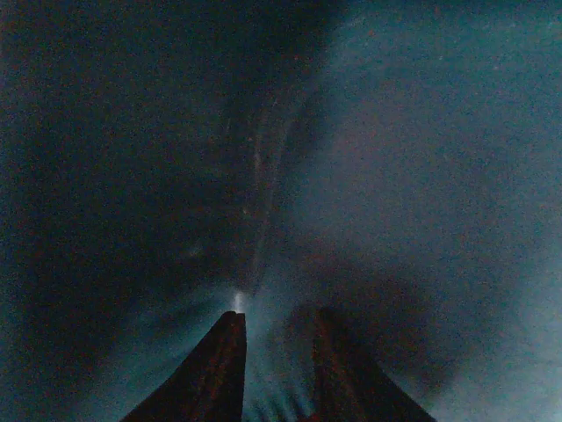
Seen from the camera, the point at x=376, y=308 lies at a depth of 9.1cm.
The point at x=407, y=243 lies at roughly 8.8cm from the camera.
The depth of the point at x=294, y=149 is 10.1cm.
Seen from the camera, the point at x=169, y=76 lies at a depth of 9.1cm.
The direct distance between the point at x=477, y=149 and the point at x=115, y=188 works out to 9.5cm.
The z-distance from the camera to the point at x=432, y=195 is 8.4cm.
The vector from the point at x=407, y=243 to the point at x=294, y=149 has a length of 4.1cm.
